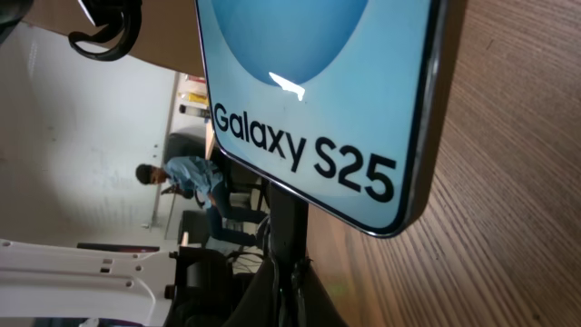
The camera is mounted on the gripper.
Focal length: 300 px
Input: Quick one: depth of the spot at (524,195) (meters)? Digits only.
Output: 0.168
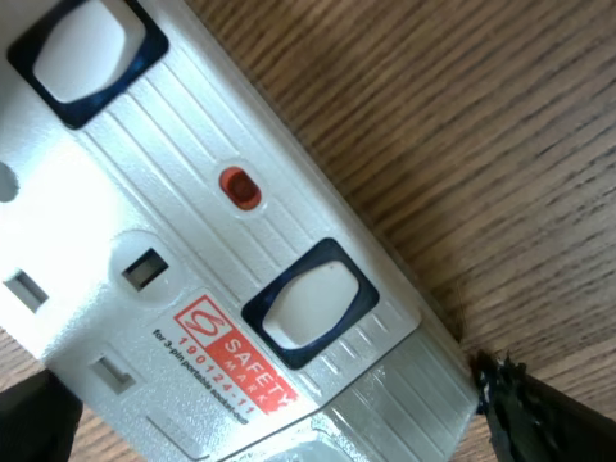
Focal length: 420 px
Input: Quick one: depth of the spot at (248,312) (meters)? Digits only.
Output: 0.072
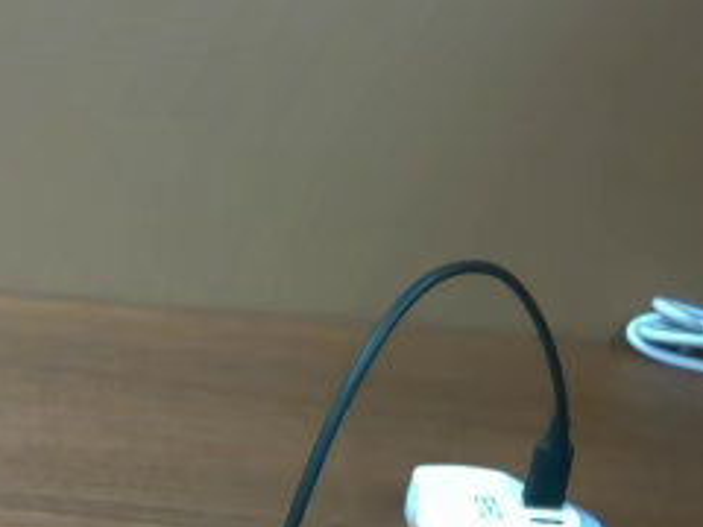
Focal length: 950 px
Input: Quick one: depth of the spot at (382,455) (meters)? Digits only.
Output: 0.489
